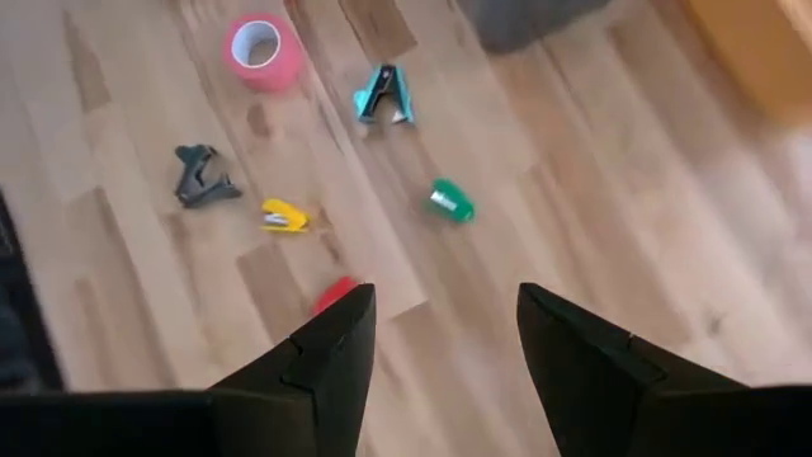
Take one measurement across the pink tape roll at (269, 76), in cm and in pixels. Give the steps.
Physical span ~ 6.2 cm
Opposite edges: (225, 52), (301, 52)
Apparent span = 301 - 225 = 76 px
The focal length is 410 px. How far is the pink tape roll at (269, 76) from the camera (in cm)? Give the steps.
Distance from the camera = focal length * physical span / apparent span = 410 * 6.2 / 76 = 33.4 cm
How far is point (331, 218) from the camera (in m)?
0.34
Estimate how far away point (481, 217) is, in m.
0.33
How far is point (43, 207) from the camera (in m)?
0.38
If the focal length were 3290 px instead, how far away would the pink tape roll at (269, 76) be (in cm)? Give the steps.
Distance from the camera = focal length * physical span / apparent span = 3290 * 6.2 / 76 = 268.4 cm
